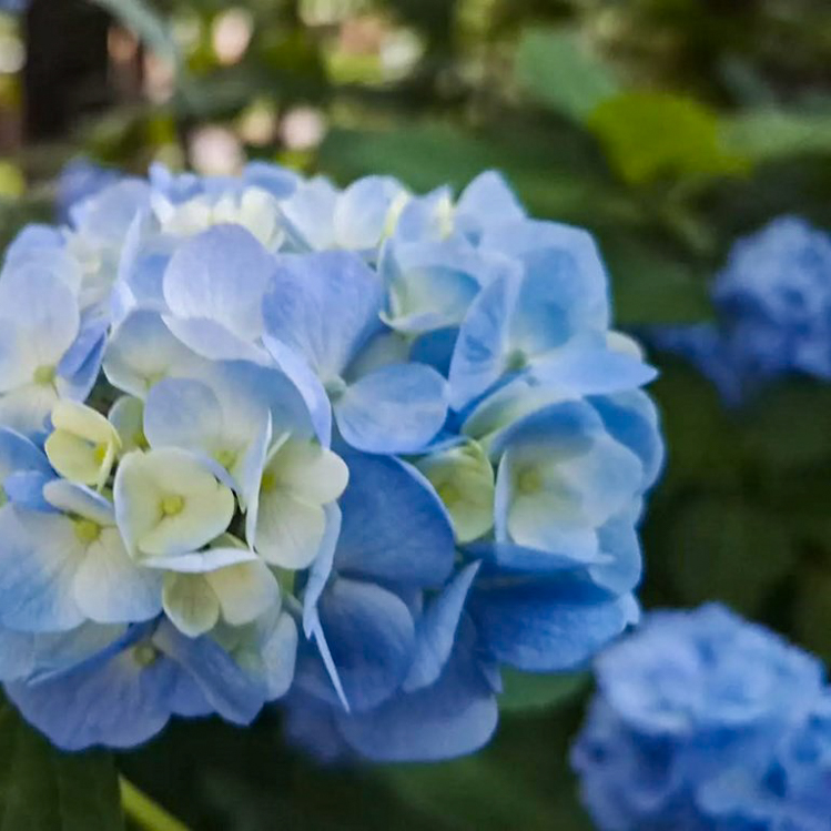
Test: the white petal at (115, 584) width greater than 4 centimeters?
No

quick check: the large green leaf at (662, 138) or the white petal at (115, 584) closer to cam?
white petal

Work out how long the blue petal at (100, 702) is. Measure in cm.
3

